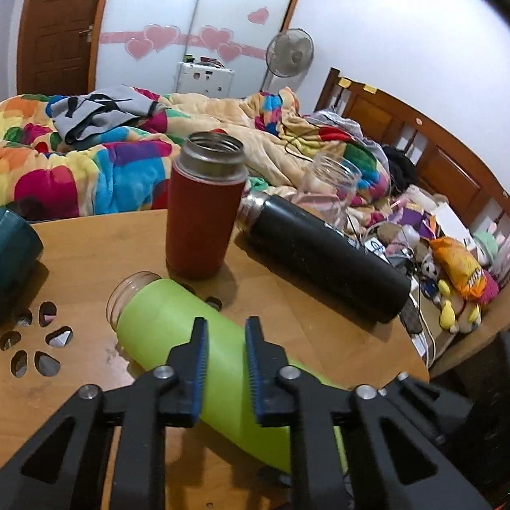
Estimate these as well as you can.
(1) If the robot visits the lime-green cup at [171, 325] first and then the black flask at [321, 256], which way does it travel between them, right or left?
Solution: right
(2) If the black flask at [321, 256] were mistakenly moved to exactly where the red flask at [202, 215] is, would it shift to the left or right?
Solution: left
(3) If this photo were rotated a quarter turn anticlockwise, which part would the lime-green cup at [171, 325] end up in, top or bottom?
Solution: bottom
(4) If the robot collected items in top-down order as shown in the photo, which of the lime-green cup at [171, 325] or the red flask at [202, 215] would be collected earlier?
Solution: the red flask
